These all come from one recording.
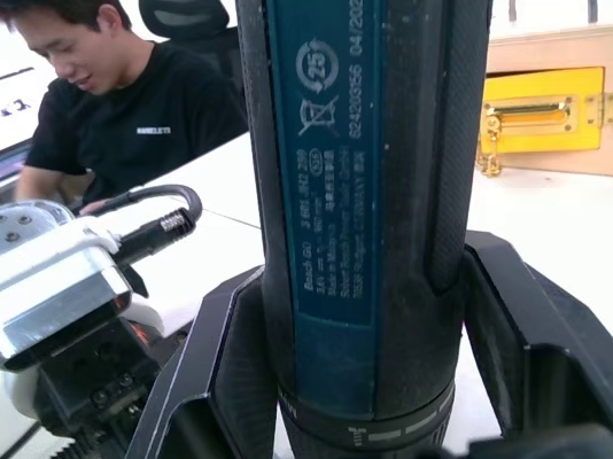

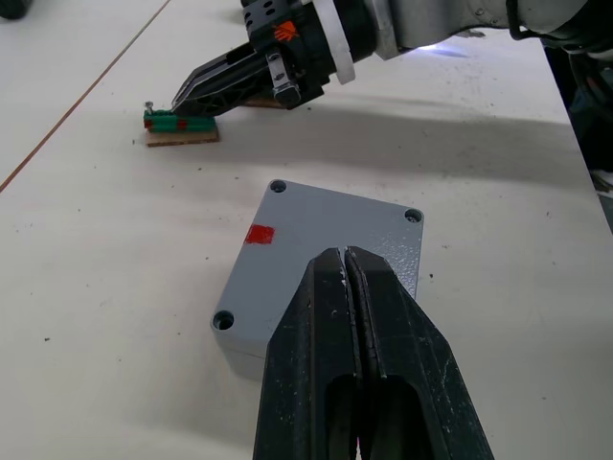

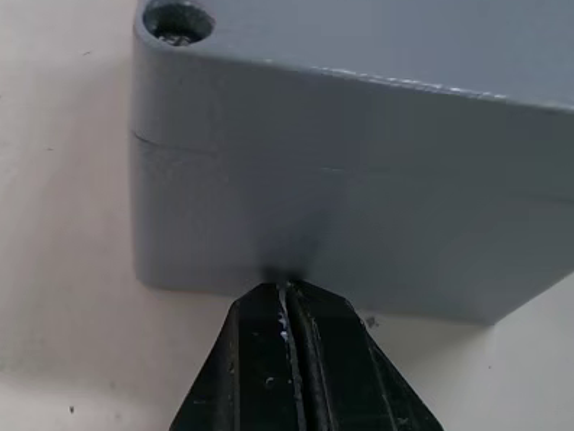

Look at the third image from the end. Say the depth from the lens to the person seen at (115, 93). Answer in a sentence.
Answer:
It's 91 centimetres away.
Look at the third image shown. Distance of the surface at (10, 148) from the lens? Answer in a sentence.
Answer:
It's 11 centimetres away.
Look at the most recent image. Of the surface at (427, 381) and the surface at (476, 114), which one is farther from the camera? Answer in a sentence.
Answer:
My answer is the surface at (427, 381).
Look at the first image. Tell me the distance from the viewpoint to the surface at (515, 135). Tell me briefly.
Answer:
41 centimetres from the camera.
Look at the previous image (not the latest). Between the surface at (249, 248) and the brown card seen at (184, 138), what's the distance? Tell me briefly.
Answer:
Roughly 15 centimetres.
